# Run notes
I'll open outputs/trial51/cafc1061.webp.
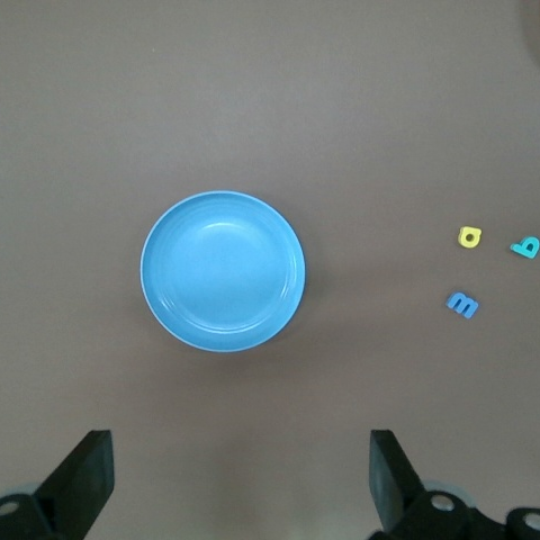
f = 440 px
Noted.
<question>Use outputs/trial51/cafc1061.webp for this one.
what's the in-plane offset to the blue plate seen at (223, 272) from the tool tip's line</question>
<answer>49 mm to the left, then 31 mm up</answer>
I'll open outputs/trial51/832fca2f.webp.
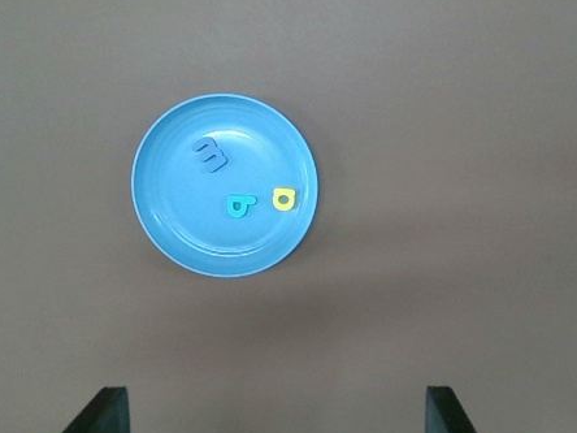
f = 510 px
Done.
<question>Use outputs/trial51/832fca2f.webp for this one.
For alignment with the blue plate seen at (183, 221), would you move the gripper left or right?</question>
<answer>left</answer>
